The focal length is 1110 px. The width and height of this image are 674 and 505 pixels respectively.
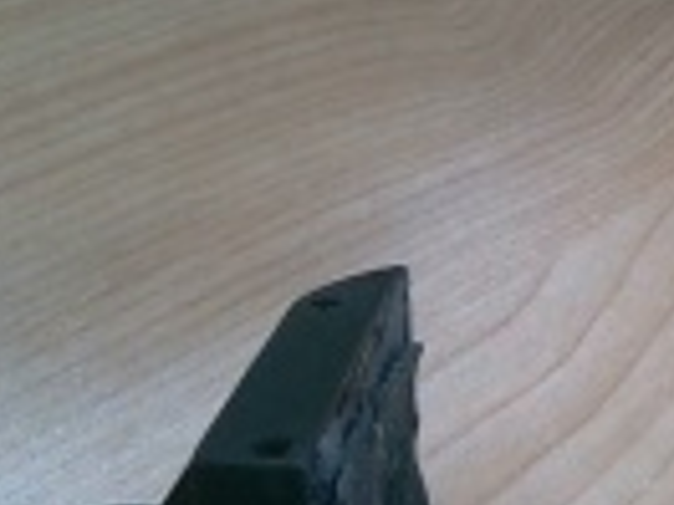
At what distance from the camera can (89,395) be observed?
0.147 metres

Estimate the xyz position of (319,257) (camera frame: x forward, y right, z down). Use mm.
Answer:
(162, -2, 1)

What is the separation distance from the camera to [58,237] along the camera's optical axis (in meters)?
0.155

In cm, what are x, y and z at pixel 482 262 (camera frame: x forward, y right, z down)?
(16.7, 2.2, 0.2)

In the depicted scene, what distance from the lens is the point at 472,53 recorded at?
18.3cm

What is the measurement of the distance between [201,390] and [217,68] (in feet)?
0.162

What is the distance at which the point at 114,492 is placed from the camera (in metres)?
0.142

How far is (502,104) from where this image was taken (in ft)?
0.591

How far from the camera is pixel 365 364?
0.295 feet

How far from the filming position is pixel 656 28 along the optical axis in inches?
7.67

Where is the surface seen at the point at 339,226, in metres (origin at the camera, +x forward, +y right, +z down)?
(0.164, 0.001, -0.003)

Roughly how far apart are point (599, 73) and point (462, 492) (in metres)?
0.079

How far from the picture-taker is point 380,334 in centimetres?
9.6

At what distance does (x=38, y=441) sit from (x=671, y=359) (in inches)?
3.59

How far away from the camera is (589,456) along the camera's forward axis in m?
0.157
